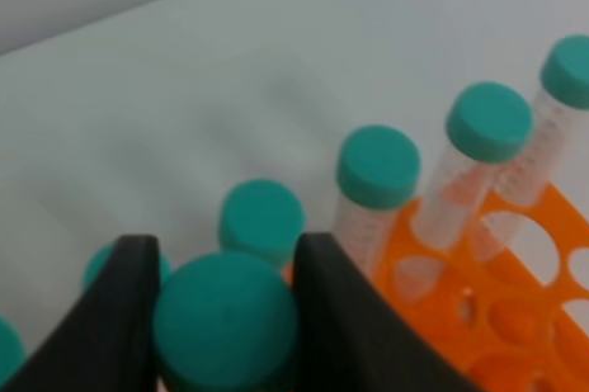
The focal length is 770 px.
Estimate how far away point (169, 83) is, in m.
0.395
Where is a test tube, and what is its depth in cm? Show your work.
Pixel: (378, 163)
Endpoints: (337, 181), (397, 211)
Span in pixels = √((397 − 337)² + (211 − 181)²) = 67 px
Physical span ≈ 2.0 cm
Distance = focal length × physical span / span in pixels = 770 × 2.0 / 67 = 23.0 cm
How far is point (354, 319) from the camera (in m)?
0.093
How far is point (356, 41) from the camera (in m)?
0.415
